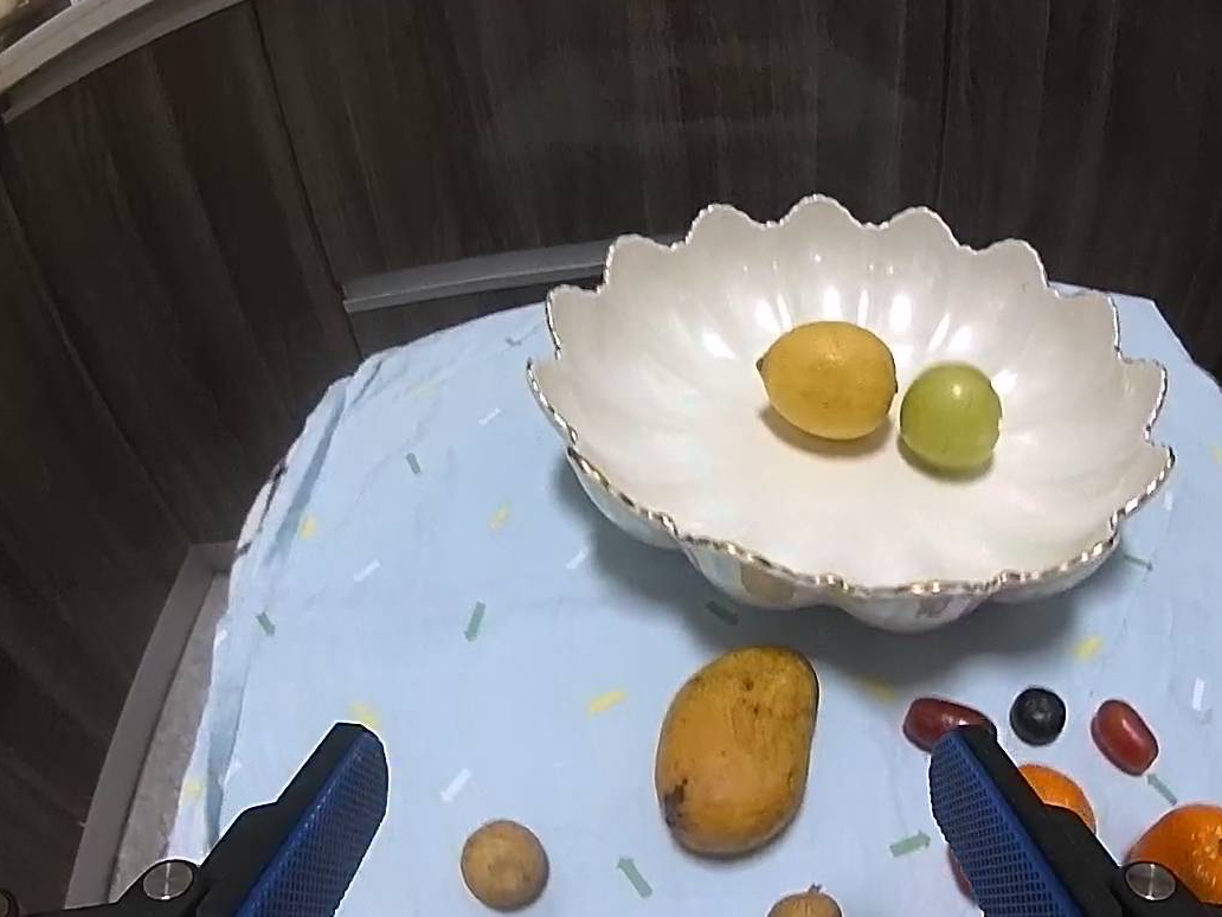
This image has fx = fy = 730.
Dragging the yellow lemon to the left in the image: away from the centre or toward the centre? toward the centre
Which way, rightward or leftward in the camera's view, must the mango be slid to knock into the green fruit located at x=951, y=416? rightward
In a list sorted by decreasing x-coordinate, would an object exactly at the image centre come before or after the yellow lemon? after
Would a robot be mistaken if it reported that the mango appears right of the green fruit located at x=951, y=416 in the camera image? yes
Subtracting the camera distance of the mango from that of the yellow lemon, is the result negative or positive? positive
